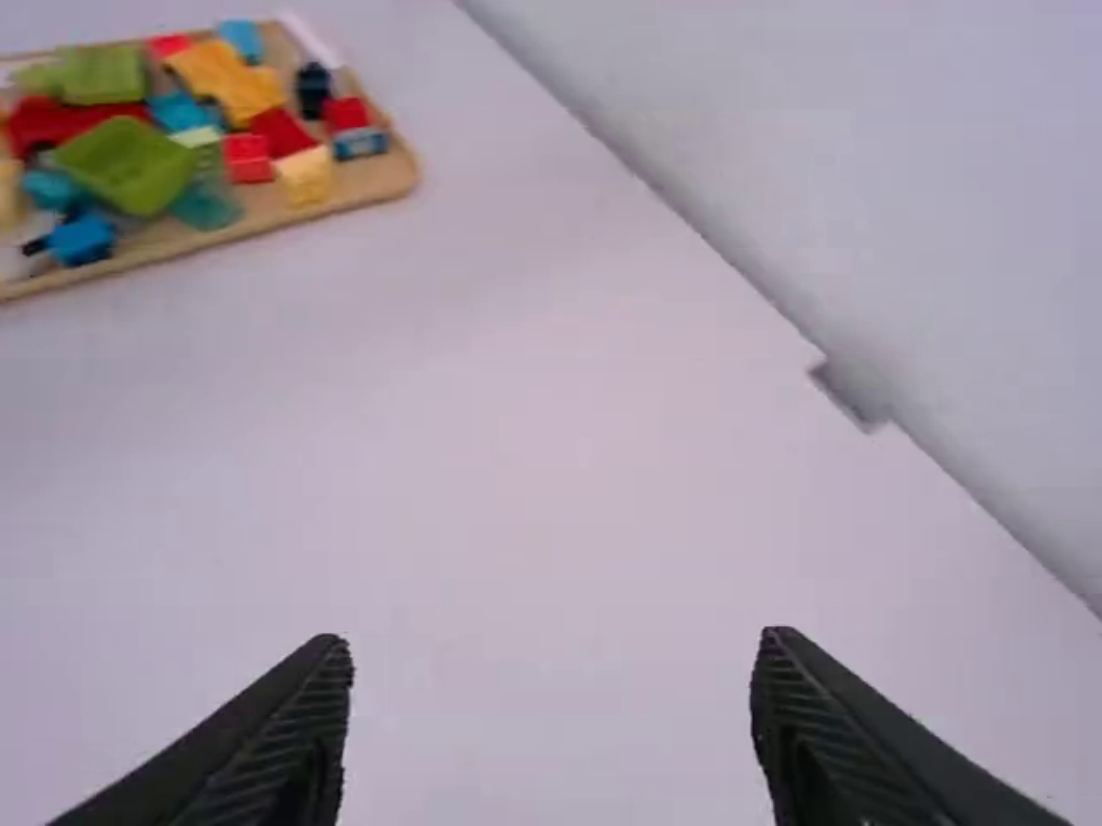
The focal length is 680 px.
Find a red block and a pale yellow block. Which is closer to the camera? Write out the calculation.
Red block: at (341, 112), depth ≈ 56.3 cm
Pale yellow block: at (303, 172), depth ≈ 51.1 cm
Depths: 51.1 < 56.3
Closer to the camera: pale yellow block
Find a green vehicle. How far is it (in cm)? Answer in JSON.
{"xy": [124, 162], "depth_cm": 48.9}
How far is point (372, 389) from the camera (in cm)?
45.1
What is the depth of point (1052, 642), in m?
0.43
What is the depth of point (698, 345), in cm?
52.6
